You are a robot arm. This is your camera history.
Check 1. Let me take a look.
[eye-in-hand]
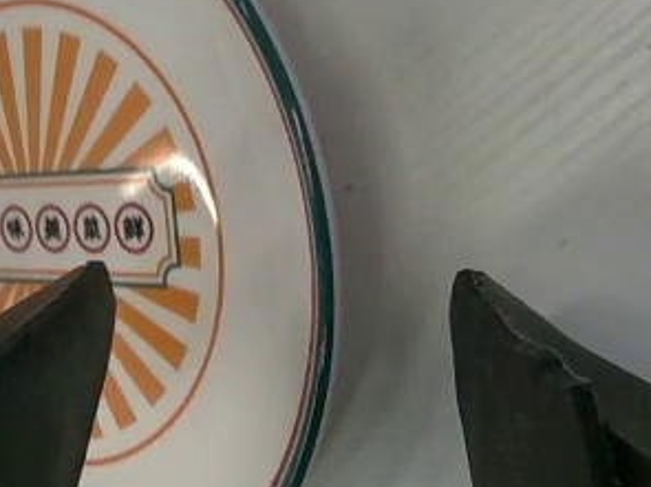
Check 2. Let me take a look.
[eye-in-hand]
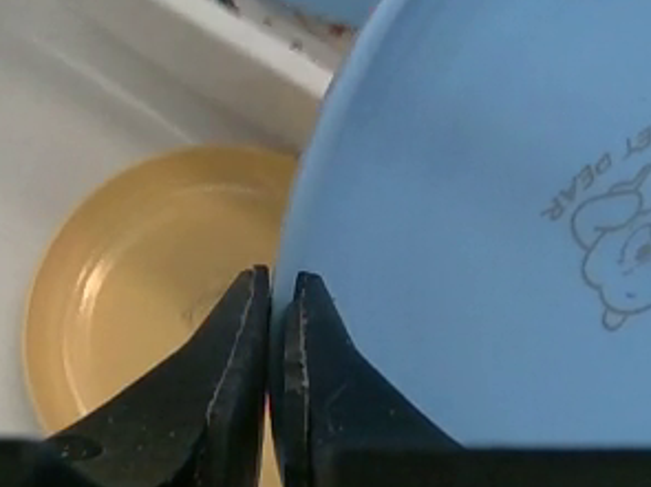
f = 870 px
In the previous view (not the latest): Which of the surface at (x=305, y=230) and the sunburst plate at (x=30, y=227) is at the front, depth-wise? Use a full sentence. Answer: Comparing the surface at (x=305, y=230) and the sunburst plate at (x=30, y=227), the smaller distance from the camera belongs to the surface at (x=305, y=230).
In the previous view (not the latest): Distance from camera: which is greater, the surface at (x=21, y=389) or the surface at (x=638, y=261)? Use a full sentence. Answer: For the surface at (x=21, y=389) versus the surface at (x=638, y=261), the deeper object is the surface at (x=638, y=261).
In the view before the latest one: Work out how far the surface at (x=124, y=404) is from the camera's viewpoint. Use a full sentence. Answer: Along the camera's viewing axis, the surface at (x=124, y=404) is 0.217 metres out.
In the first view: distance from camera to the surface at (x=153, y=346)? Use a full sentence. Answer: The camera sees the surface at (x=153, y=346) at a depth of 0.210 metres.
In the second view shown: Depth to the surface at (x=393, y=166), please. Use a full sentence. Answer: The distance from the camera to the surface at (x=393, y=166) is 0.163 metres.
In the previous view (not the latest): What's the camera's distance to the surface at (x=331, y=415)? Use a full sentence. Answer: The camera's distance to the surface at (x=331, y=415) comes out to 0.195 metres.
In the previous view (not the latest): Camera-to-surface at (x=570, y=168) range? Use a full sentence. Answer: The depth of the surface at (x=570, y=168) is 0.161 metres.
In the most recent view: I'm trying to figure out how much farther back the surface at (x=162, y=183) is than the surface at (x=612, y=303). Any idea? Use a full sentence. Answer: The extra depth of the surface at (x=162, y=183) over the surface at (x=612, y=303) is 0.272 metres.
